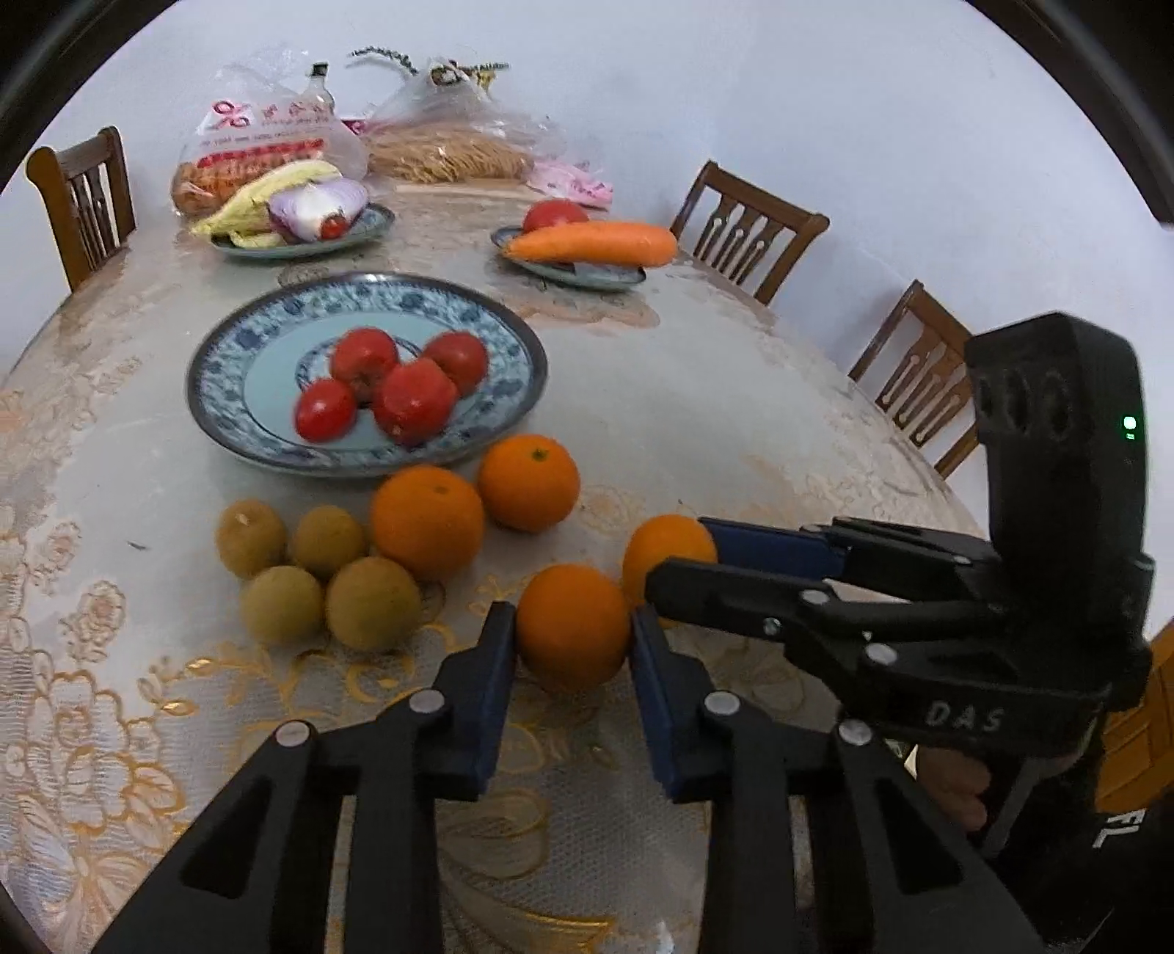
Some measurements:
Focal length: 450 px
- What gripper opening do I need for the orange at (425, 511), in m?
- approx. 0.035 m
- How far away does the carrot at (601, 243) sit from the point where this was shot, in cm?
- approx. 32.9 cm
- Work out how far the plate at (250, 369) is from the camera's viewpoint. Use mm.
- approx. 171 mm
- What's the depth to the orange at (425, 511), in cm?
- approx. 12.2 cm
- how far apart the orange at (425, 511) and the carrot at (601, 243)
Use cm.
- approx. 30.8 cm
